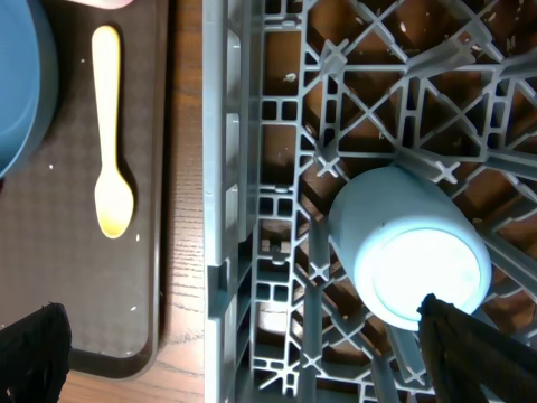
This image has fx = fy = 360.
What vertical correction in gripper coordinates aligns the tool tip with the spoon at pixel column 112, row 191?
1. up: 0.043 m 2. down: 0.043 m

2. down: 0.043 m

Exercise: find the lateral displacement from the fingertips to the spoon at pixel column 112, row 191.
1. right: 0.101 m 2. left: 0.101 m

2. left: 0.101 m

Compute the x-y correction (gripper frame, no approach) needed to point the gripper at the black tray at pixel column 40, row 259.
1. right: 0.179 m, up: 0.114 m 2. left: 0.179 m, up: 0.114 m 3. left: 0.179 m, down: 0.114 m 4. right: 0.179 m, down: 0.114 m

3. left: 0.179 m, down: 0.114 m

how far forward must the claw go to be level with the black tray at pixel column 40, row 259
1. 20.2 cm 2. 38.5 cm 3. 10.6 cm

1. 20.2 cm

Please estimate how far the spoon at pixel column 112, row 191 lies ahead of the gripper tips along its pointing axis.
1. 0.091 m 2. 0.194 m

2. 0.194 m

